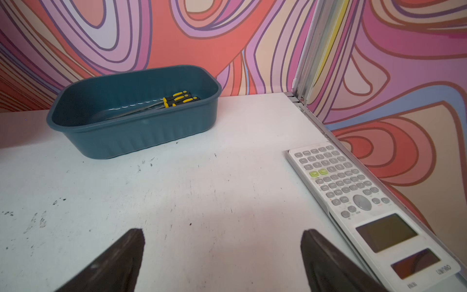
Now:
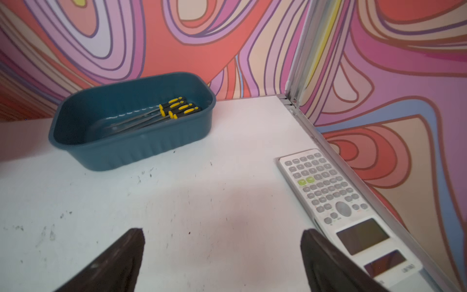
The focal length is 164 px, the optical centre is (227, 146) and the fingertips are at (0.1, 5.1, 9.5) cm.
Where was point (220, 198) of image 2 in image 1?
[225, 190]
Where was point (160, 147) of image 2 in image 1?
[163, 136]
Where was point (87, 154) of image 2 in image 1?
[86, 138]
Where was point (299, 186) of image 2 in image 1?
[311, 178]
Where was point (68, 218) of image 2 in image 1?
[62, 205]
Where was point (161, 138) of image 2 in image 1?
[164, 126]
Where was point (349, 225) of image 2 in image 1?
[370, 219]
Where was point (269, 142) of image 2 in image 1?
[277, 136]
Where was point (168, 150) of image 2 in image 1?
[170, 140]
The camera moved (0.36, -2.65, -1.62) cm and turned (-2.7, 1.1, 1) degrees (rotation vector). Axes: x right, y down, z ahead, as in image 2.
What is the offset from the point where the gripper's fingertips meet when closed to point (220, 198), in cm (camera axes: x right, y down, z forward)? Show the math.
Match in image 1: (225, 190)
Lens distortion: small
With the camera's turn undone = (225, 190) rotated by (2.7, -1.1, -1) degrees = (223, 182)
Disparity in y = 182 − 198 = -16 px
Pixels from centre = 182 − 146 = 36 px
Depth = (focal length × move down − pixels from centre × move ahead) / disparity = (164 × (-2.65) − 36 × (-1.62)) / (-16) = (-434.6 − (-58.32)) / (-16) = -376.28 / (-16) = 23.5 cm
Right of the camera ≈ -0.9 cm
Down from the camera ≈ 7.1 cm
Offset = (right, down, depth) − fingertips = (-0.9, 7.1, 23.5) − (0.1, 5.1, 9.5) = (-1.0, 2.0, 14.0) cm
Between the fingers? no
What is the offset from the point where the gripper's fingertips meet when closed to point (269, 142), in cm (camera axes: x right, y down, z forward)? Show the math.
Match in image 1: (277, 136)
Lens distortion: small
With the camera's turn undone = (277, 136) rotated by (2.7, -1.1, -1) degrees = (274, 127)
Disparity in y = 127 − 142 = -15 px
Pixels from centre = 127 − 146 = -19 px
Depth = (focal length × move down − pixels from centre × move ahead) / disparity = (164 × (-2.65) − (-19) × (-1.62)) / (-15) = (-434.6 − 30.78) / (-15) = -465.38 / (-15) = 31.0 cm
Right of the camera ≈ 8.1 cm
Down from the camera ≈ -0.6 cm
Offset = (right, down, depth) − fingertips = (8.1, -0.6, 31.0) − (0.1, 5.1, 9.5) = (8.0, -5.7, 21.5) cm
Between the fingers? no
